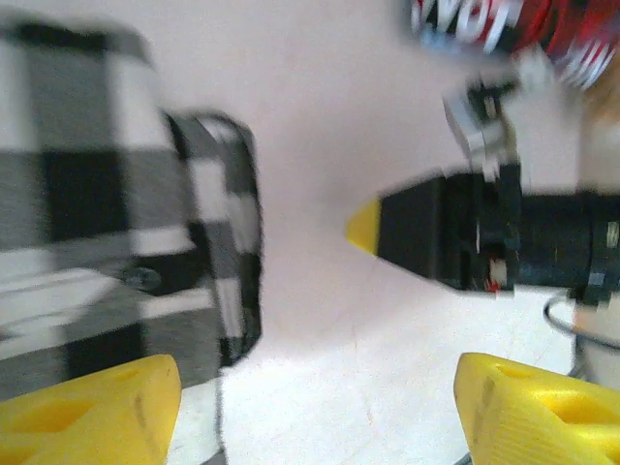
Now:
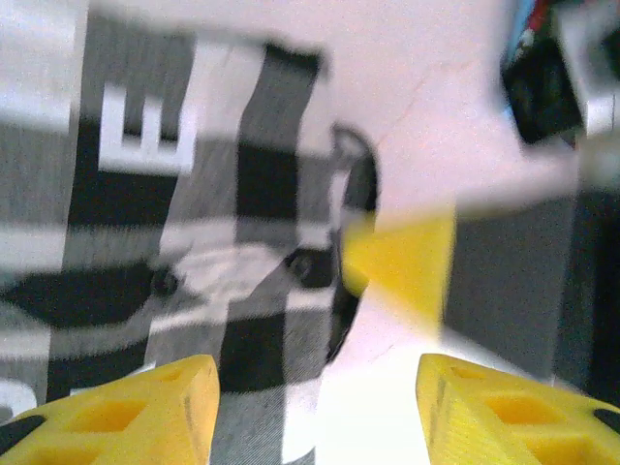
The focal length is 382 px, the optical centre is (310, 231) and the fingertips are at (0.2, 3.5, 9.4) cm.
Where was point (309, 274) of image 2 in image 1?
[161, 281]
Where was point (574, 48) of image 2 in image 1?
out of view
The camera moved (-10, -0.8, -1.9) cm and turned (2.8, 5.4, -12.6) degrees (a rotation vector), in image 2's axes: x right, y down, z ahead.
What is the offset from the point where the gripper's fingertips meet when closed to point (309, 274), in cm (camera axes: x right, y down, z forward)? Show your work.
Same point in image 1: (161, 281)
Lens distortion: small
With the camera's turn undone = (161, 281) rotated by (-2.8, -5.4, 12.6) degrees = (107, 263)
Parallax in x = 107 − 309 = -202 px
Pixels from centre = 107 − 310 = -203 px
Depth = (focal length × move right − pixels from centre × move ahead) / parallax = (382 × (-10) − (-203) × (-1.9)) / (-202) = (-3820 − 385.7) / (-202) = -4205.7 / (-202) = 20.8 cm
Right of the camera = (x − centre x) × depth / focal length = (309 − 310) × 20.8 / 382 = -0.1 cm
Down from the camera = (y − centre y) × depth / focal length = (274 − 231) × 20.8 / 382 = 2.3 cm
Offset = (right, down, depth) − fingertips = (-0.1, 2.3, 20.8) − (0.2, 3.5, 9.4) = (-0.3, -1.2, 11.4) cm
If I closed now, would that point be between the fingertips? no
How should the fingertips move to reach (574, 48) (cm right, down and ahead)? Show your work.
Same point in image 1: out of view, so can't triangulate
Depth ≈ 13.5 cm
Right of the camera ≈ 9.5 cm
Down from the camera ≈ -6.6 cm
Offset = (right, down, depth) − fingertips = (9.5, -6.6, 13.5) − (0.2, 3.5, 9.4) = (9.3, -10.1, 4.1) cm
If I closed now, would that point be between the fingertips? no
